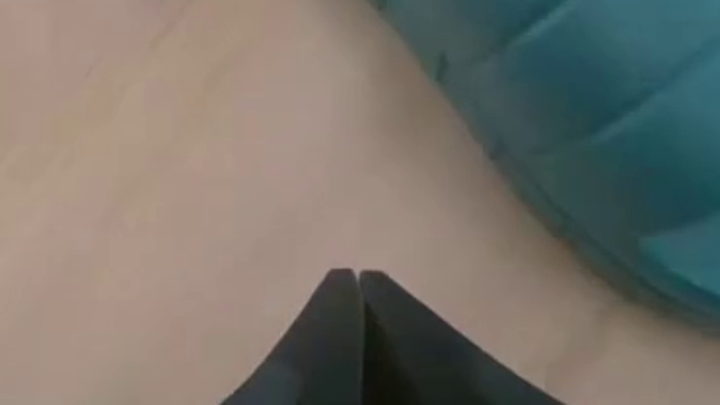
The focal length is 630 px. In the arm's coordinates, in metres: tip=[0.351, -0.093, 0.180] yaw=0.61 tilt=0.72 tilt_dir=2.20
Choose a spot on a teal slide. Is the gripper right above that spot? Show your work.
Teal slide: at (685, 80)
Going straight down, the gripper lands at: (343, 349)
Gap right in the picture ≈ 0.057 m
Gap up in the picture ≈ 0.038 m
Picture right, in the arm's axes = (cos(yaw), sin(yaw)) = (cos(0.61), sin(0.61)) = (0.820, 0.573)
Picture up, in the arm's axes = (-sin(yaw), cos(yaw)) = (-0.573, 0.820)
Move = gap right × picture right + gap up × picture up = 0.057 × (0.820, 0.573) + 0.038 × (-0.573, 0.820) = (0.025, 0.064) m
New position = tip + move = (0.351, -0.093) + (0.025, 0.064) = (0.376, -0.029) m
Distance to move = √(0.025² + 0.064²) = 0.069 m
Lined up (within 0.02 m)? 0.069 ≥ 0.02, so no
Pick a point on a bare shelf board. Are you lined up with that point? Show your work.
Bare shelf board: at (65, 256)
Going straight down, the gripper lands at: (343, 349)
Gap right in the picture ≈ -0.066 m
Gap up in the picture ≈ 0.021 m
Picture right, in the arm's axes = (cos(yaw), sin(yaw)) = (cos(0.61), sin(0.61)) = (0.820, 0.573)
Picture up, in the arm's axes = (-sin(yaw), cos(yaw)) = (-0.573, 0.820)
Move = gap right × picture right + gap up × picture up = -0.066 × (0.820, 0.573) + 0.021 × (-0.573, 0.820) = (-0.066, -0.021) m
New position = tip + move = (0.351, -0.093) + (-0.066, -0.021) = (0.285, -0.114) m
Distance to move = √((-0.066)² + (-0.021)²) = 0.069 m
Lined up (within 0.02 m)? 0.069 ≥ 0.02, so no
